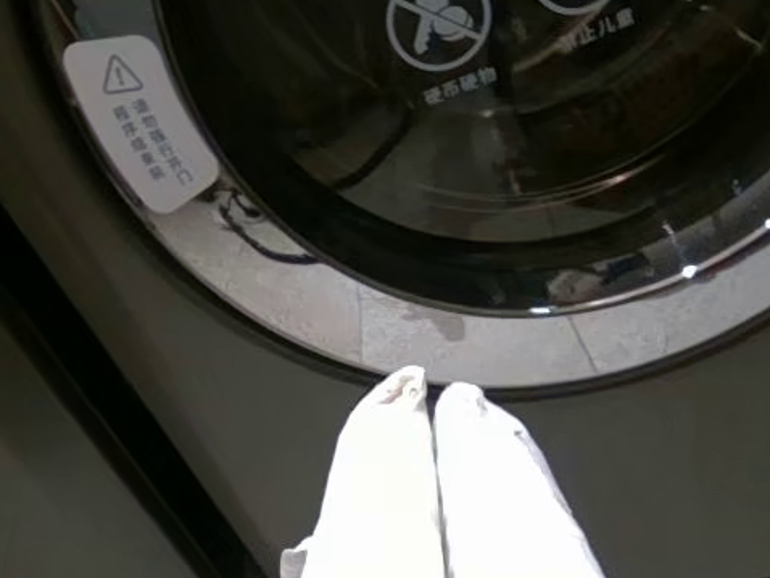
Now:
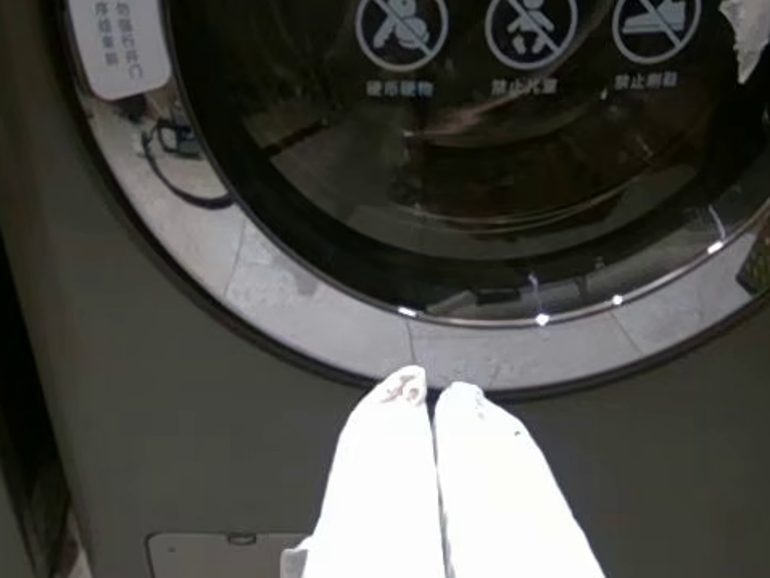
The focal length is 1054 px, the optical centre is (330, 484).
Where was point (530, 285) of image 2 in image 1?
[665, 237]
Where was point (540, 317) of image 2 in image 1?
[686, 270]
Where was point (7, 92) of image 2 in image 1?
[73, 241]
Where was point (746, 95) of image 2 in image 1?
out of view
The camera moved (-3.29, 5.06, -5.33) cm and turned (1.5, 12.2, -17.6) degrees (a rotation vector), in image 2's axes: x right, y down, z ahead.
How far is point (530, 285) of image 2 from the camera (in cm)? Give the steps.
Same point in image 1: (665, 237)
Lens distortion: small
Corrected for the turn = (665, 237) rotated by (-1.5, -12.2, 17.6) degrees = (483, 350)
Disparity in y = 350 - 285 = 65 px
Pixels from centre = 350 - 484 = -134 px
Depth = (focal length * move down - pixels from centre * move ahead) / disparity = (1054 * 5.06 - (-134) * (-5.33)) / 65 = (5333.24 - 714.22) / 65 = 4619.02 / 65 = 71.1 cm
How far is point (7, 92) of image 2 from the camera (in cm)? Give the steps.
Same point in image 1: (73, 241)
Lens distortion: small
Corrected for the turn = (73, 241) rotated by (-1.5, -12.2, 17.6) degrees = (-85, 148)
Disparity in x = -85 - 7 = -92 px
Pixels from centre = -85 - 330 = -415 px
Depth = (focal length * move right - pixels from centre * move ahead) / disparity = (1054 * (-3.29) - (-415) * (-5.33)) / (-92) = (-3467.66 - 2211.95) / (-92) = -5679.61 / (-92) = 61.7 cm
